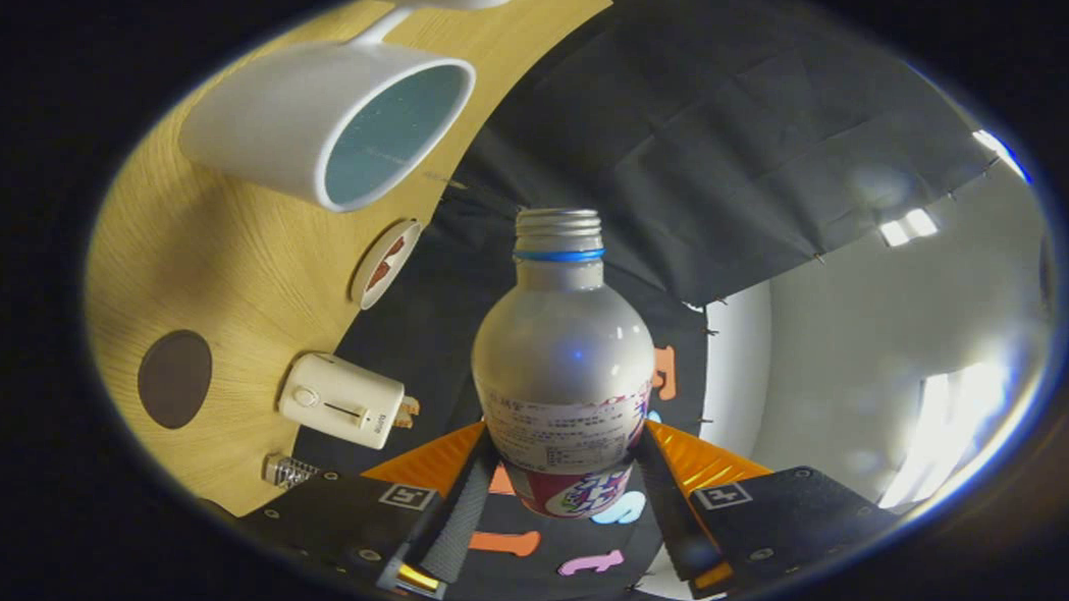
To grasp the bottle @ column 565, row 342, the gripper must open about 2 inches.
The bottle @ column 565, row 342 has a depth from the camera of 4 inches.
